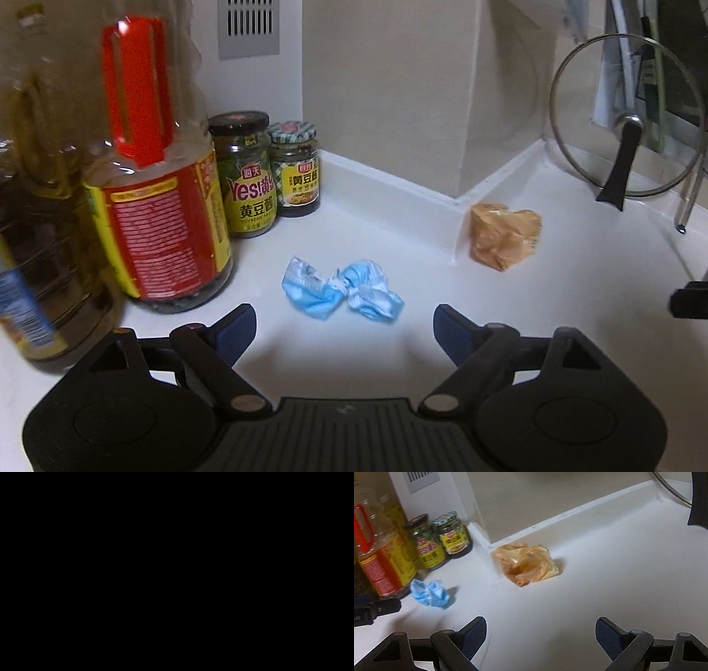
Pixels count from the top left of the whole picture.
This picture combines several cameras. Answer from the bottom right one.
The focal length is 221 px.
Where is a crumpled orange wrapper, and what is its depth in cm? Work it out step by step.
Pixel: (525, 566)
Opposite edges: (500, 569), (549, 554)
Apparent size = √((549 - 500)² + (569 - 554)²) = 51 px
Real size ≈ 8.0 cm
Depth = focal length × real size / apparent size = 221 × 8.0 / 51 = 34.7 cm
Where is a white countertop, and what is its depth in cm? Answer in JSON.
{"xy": [630, 585], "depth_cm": 28.5}
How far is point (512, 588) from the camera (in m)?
0.34
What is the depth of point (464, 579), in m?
0.41
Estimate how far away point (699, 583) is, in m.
0.25
